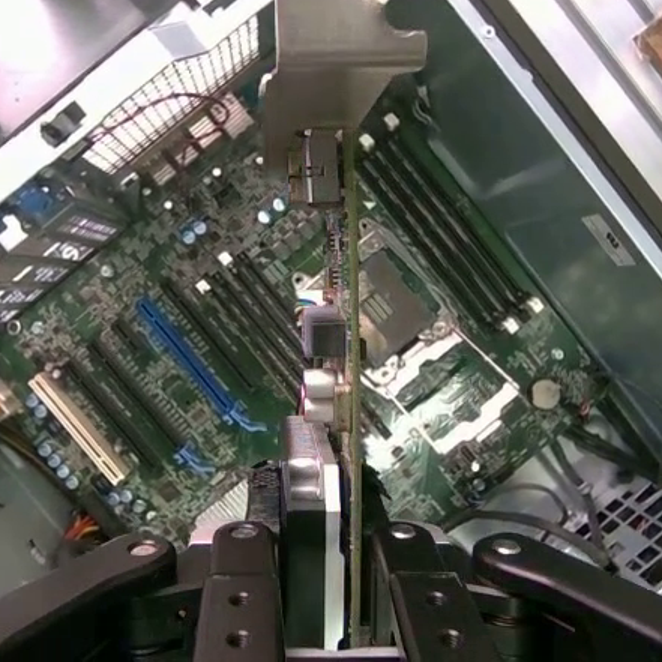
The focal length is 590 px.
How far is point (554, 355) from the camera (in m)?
0.388
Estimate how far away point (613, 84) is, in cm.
40.4
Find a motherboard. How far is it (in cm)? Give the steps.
Location: (155, 370)
Opposite edges: (72, 495), (481, 218)
Apparent size = sqrt((481 - 72)**2 + (495 - 218)**2) = 494 px
Physical size ~ 32.1 cm
Distance = focal length * physical size / apparent size = 590 * 32.1 / 494 = 38.3 cm
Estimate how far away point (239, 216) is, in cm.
38.1
